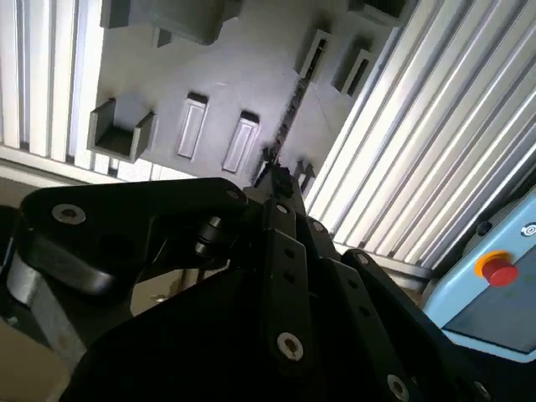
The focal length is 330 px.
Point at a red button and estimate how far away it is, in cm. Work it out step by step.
Position in the image: (499, 271)
Endpoints: (493, 259), (506, 285)
Span in the image = sqrt((506 - 493)^2 + (285 - 259)^2) = 29 px
Actual span: about 2.9 cm
Depth = focal length * actual span / span in the image = 330 * 2.9 / 29 = 33.0 cm
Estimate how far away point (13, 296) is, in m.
0.074
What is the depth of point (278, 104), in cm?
28.4
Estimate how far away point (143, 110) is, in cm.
28.4
